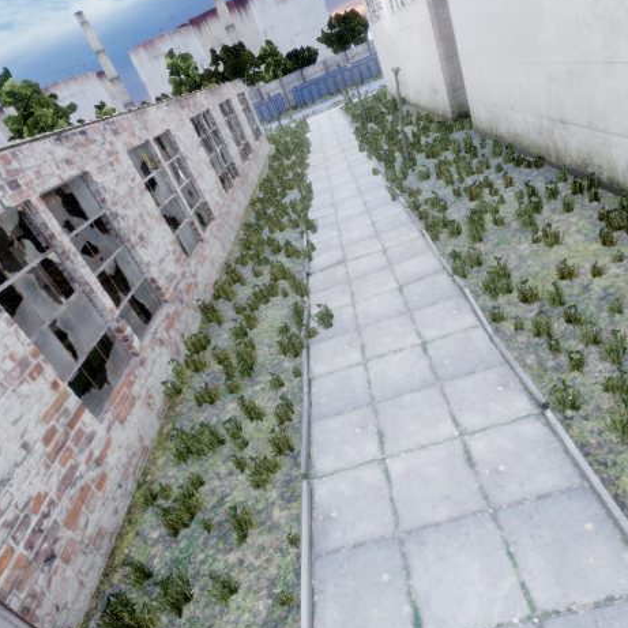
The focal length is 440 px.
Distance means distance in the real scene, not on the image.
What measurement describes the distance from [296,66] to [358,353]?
199 ft

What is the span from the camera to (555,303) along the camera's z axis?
671cm

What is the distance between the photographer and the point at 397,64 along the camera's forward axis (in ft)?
82.7

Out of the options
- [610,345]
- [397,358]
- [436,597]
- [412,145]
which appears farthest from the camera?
[412,145]

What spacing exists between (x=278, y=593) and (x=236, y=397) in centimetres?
377

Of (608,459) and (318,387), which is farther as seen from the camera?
(318,387)

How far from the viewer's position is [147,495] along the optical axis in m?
6.54

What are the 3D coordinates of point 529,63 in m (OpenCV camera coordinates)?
(5.26, -6.14, 10.12)

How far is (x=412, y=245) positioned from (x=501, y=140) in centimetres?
640

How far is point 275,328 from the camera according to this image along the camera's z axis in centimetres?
901

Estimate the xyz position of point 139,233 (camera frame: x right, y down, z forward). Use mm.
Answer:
(-3795, -1788, 9497)

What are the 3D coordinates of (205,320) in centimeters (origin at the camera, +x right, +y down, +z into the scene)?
(-264, 12, 1070)

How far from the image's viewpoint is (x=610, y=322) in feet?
19.9

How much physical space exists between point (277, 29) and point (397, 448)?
289 feet

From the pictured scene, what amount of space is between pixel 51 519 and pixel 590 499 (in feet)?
19.6

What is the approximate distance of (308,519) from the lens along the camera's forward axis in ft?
17.3

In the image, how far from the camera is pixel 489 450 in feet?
17.1

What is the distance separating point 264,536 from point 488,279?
5313 millimetres

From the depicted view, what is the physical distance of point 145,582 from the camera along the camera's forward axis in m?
5.57

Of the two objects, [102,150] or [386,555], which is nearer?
[386,555]

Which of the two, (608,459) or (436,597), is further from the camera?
(608,459)

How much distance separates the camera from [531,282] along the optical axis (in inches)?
293

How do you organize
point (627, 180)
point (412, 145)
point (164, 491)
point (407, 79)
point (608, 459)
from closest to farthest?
point (608, 459), point (164, 491), point (627, 180), point (412, 145), point (407, 79)
